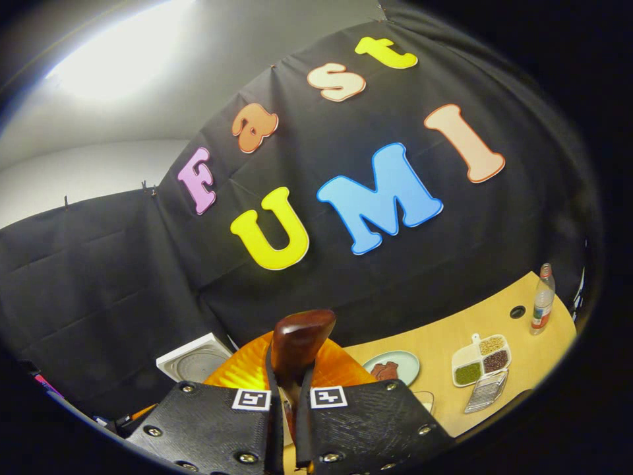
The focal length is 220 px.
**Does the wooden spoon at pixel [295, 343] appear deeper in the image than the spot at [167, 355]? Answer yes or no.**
no

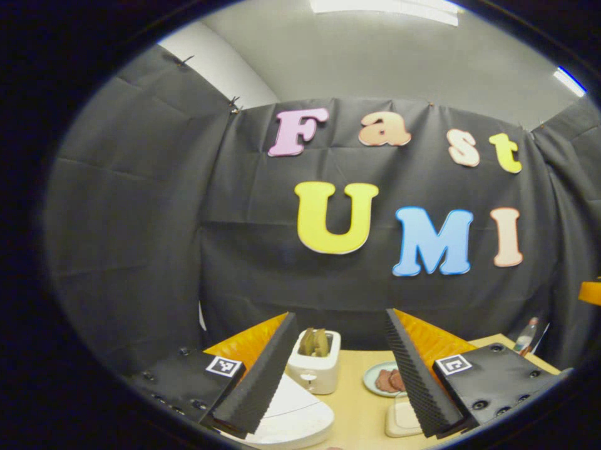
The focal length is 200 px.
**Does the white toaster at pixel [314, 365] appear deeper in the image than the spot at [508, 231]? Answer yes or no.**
no

